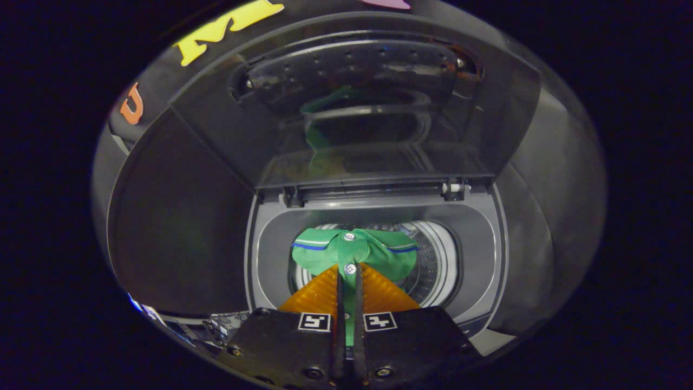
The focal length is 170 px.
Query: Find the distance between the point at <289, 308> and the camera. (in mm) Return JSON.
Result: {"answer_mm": 71}
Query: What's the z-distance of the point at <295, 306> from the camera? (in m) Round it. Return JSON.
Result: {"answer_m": 0.07}
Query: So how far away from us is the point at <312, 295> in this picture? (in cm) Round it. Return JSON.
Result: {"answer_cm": 9}
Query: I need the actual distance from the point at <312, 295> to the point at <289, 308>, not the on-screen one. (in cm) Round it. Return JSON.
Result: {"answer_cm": 2}
